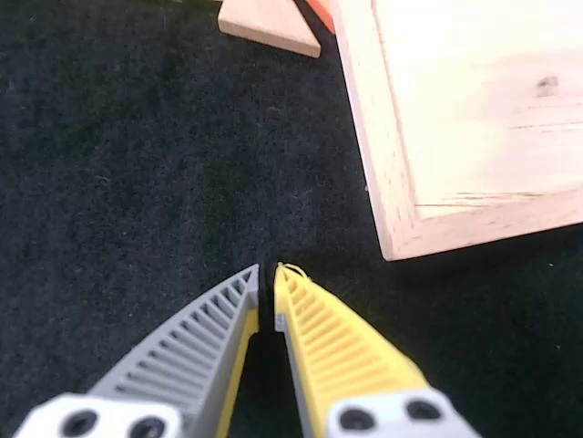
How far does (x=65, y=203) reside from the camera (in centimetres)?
13.7

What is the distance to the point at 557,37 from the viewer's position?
0.135 m

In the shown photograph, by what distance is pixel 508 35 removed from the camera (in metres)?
0.135

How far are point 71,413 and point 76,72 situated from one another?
0.113 meters

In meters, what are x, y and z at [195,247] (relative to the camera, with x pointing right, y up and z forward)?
(-0.028, -0.011, 0.135)

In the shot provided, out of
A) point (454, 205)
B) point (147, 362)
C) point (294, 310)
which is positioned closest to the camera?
point (147, 362)

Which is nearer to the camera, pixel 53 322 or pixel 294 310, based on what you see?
pixel 294 310

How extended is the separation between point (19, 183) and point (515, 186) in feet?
0.525

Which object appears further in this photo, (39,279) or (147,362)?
(39,279)

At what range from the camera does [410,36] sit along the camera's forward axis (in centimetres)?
13.6

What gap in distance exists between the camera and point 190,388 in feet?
0.270

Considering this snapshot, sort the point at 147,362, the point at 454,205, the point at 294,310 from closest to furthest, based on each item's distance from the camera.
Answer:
the point at 147,362, the point at 294,310, the point at 454,205

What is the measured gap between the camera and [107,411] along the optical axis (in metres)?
0.072

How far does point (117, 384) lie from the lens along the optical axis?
3.26 inches

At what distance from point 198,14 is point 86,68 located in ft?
0.138

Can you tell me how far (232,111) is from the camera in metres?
0.139

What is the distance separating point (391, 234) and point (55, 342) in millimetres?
110

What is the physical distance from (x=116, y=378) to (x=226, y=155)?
77 mm

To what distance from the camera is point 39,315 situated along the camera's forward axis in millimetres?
133

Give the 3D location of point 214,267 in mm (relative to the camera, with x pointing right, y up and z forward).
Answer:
(-22, -18, 134)

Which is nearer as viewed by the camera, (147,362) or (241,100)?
(147,362)

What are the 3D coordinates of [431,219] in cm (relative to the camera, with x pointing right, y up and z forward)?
(4.4, -0.2, 12.3)

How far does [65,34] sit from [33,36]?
0.037 feet
